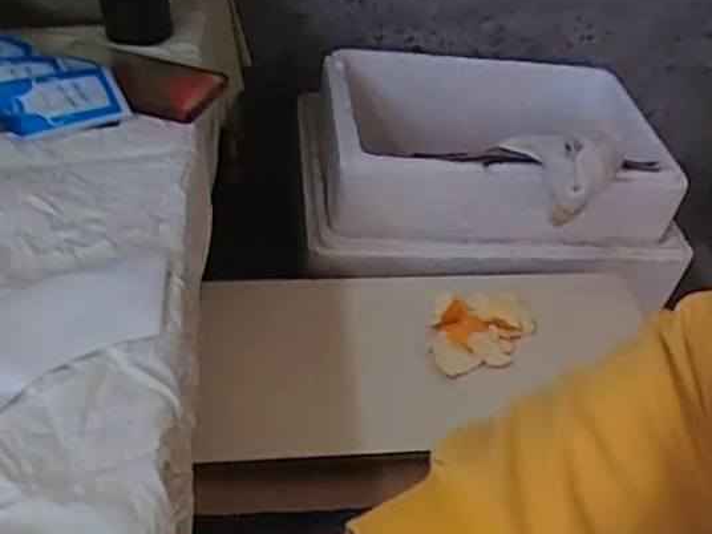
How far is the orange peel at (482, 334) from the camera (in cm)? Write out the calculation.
Opposite edges: (431, 327), (535, 327)
True size ≈ 11.1 cm
Apparent size = 535 - 431 = 104 px
Focal length ≈ 750 px
Depth = focal length * true size / apparent size = 750 * 11.1 / 104 = 80.0 cm
